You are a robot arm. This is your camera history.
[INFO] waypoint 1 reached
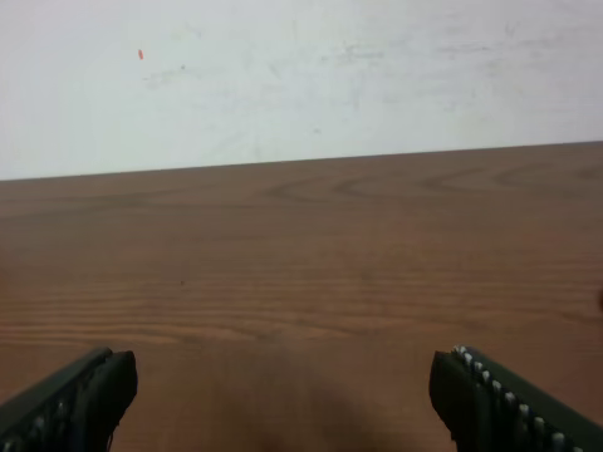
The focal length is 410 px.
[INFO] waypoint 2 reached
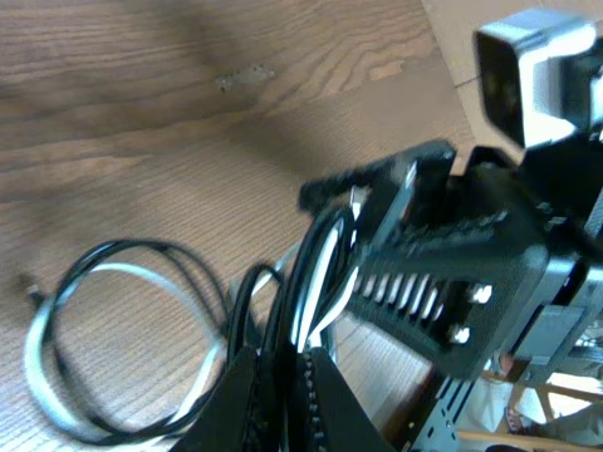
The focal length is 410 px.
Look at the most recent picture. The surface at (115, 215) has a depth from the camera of 301 mm.
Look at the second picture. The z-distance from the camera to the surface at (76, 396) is 261 mm.
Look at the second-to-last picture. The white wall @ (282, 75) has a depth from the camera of 554 mm.
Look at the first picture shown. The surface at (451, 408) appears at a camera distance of 97 mm.
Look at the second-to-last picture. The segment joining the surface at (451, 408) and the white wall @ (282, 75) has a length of 524 mm.
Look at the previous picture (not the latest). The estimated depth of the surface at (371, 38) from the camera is 534 mm.
